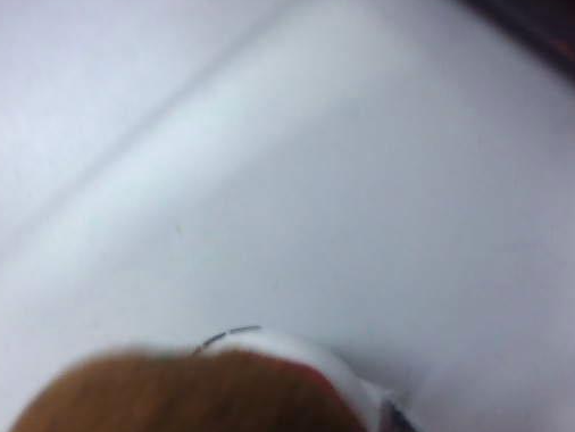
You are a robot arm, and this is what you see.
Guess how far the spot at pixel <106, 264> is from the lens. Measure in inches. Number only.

6.3

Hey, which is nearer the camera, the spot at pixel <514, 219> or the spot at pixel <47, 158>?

spot at pixel <514, 219>

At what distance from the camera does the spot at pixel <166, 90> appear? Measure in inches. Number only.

6.2

